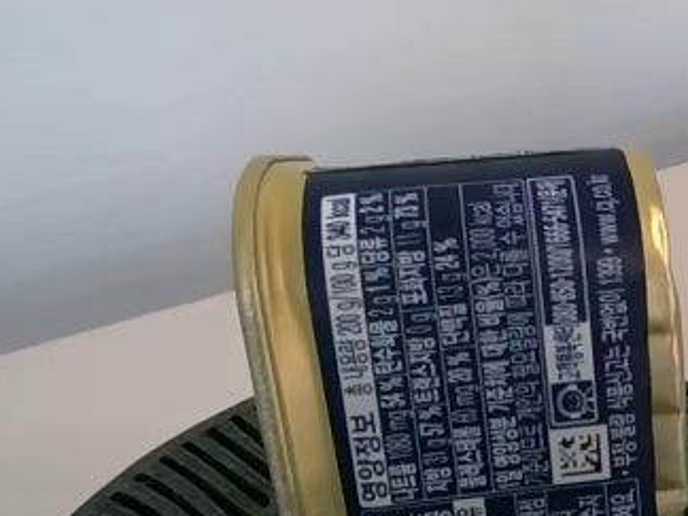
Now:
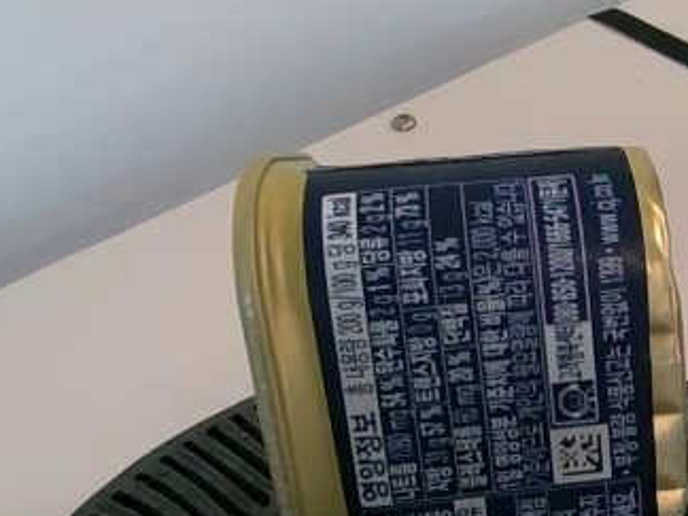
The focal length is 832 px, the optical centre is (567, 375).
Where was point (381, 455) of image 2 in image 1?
moved
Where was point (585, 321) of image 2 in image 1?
moved
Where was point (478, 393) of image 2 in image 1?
moved
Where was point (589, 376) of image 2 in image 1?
moved
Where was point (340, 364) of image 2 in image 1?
moved
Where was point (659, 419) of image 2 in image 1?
moved
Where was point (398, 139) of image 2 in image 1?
hidden
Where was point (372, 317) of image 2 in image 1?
moved
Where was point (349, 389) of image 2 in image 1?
moved
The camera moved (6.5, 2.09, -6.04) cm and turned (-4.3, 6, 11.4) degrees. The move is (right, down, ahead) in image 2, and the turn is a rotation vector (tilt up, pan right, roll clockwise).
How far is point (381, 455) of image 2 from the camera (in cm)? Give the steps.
Same point in image 1: it moved, so can't triangulate
Estimated depth ≈ 9.4 cm
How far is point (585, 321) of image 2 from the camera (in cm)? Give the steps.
Same point in image 1: it moved, so can't triangulate
Estimated depth ≈ 9.3 cm
